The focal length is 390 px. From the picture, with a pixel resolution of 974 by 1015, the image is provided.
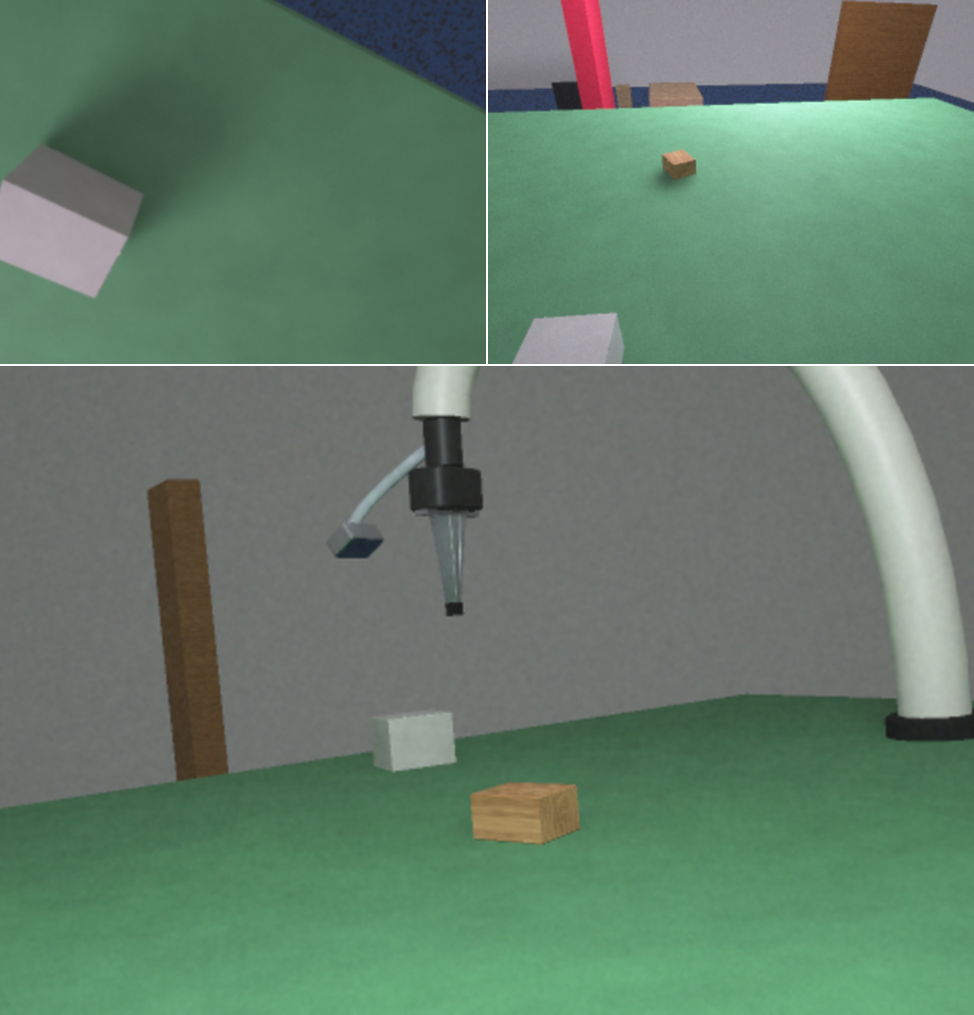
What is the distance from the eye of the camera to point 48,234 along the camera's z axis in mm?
203

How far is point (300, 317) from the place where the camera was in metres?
0.307

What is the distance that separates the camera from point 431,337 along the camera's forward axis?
32.2cm

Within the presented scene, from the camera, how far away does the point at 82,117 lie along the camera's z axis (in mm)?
230

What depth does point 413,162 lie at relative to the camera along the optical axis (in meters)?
0.254

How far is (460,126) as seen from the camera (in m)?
0.246

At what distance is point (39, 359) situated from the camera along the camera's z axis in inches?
12.45

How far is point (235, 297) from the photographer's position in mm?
294

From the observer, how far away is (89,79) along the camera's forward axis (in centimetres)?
22.2
